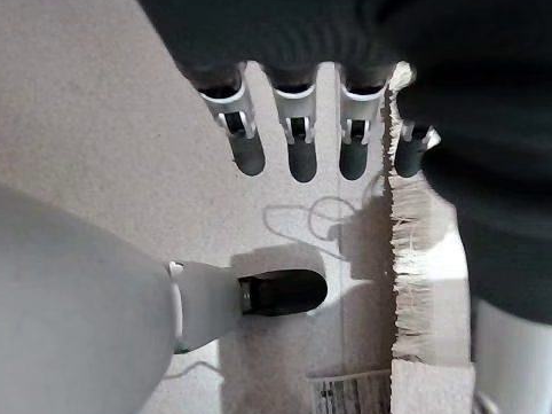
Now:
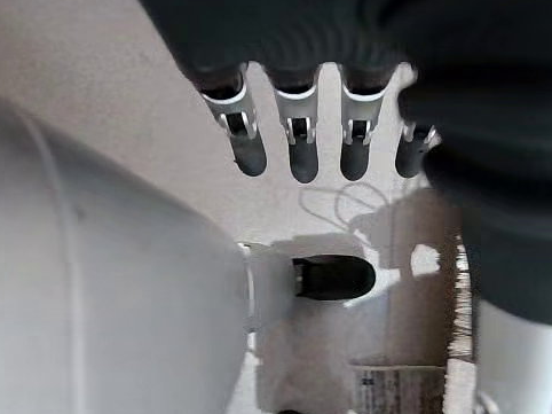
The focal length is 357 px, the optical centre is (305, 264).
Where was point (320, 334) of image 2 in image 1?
[276, 350]
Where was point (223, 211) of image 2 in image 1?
[168, 234]
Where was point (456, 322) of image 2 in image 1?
[397, 324]
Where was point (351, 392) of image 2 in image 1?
[310, 406]
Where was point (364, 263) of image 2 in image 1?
[316, 275]
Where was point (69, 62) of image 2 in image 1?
out of view
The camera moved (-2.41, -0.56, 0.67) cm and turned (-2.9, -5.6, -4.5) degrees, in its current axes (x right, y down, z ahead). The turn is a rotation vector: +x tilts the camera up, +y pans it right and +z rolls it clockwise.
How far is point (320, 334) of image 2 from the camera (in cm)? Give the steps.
In image 1: (276, 350)
Lens distortion: small
Without the rotation = (276, 350) rotated by (2.9, 5.6, 4.5) degrees = (305, 330)
Parallax in x = 305 - 320 = -15 px
Pixels from centre = 305 - 305 = 0 px
Depth = (focal length * move right - pixels from centre * move ahead) / parallax = (357 * (-2.41) - 0 * 0.67) / (-15) = (-860.37 - 0) / (-15) = -860.37 / (-15) = 57.4 cm
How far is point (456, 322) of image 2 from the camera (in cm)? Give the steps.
In image 1: (397, 324)
Lens distortion: small
Without the rotation = (397, 324) rotated by (2.9, 5.6, 4.5) degrees = (430, 316)
Parallax in x = 430 - 456 = -26 px
Pixels from centre = 430 - 305 = 125 px
Depth = (focal length * move right - pixels from centre * move ahead) / parallax = (357 * (-2.41) - 125 * 0.67) / (-26) = (-860.37 - 83.75) / (-26) = -944.12 / (-26) = 36.3 cm
